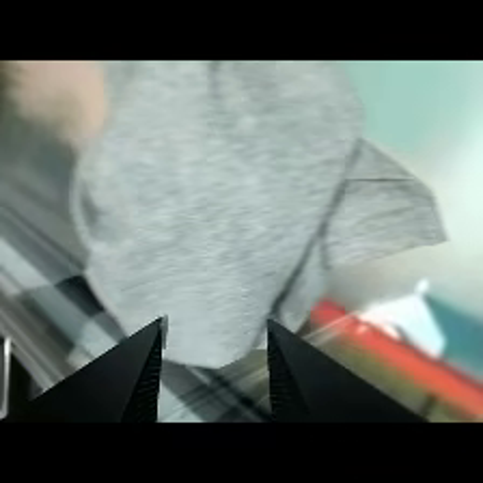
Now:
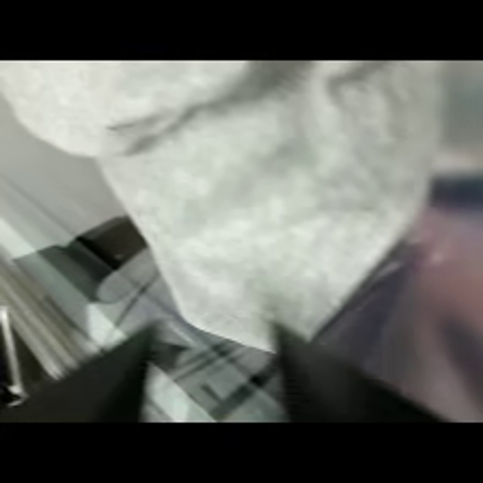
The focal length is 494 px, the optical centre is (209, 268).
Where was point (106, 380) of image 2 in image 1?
on the gripper
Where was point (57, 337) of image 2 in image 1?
[65, 369]
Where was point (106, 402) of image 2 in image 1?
on the gripper
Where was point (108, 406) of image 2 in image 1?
on the gripper
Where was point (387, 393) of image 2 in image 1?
on the gripper
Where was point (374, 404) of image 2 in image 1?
on the gripper
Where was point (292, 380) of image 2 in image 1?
on the gripper
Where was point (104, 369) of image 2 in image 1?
on the gripper
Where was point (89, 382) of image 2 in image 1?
on the gripper
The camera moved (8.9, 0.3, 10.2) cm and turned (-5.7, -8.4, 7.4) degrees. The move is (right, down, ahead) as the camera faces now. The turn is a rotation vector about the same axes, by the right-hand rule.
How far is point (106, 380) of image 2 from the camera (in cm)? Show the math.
Same point in image 1: it moves with the camera, so can't triangulate
Depth by eye ≈ 11.7 cm
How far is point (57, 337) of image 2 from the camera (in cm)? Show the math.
Same point in image 1: (65, 369)
Lens distortion: small
Without the rotation = (65, 369) rotated by (5.7, 8.4, -7.4) degrees = (153, 329)
Shift in x = 153 - 57 = 96 px
Pixels from centre = 153 - 209 = -56 px
Depth = (focal length × move right - pixels from centre × move ahead) / shift = (494 × 8.9 - (-56) × 10.2) / 96 = (4396.6 - (-571.2)) / 96 = 4967.8 / 96 = 51.7 cm
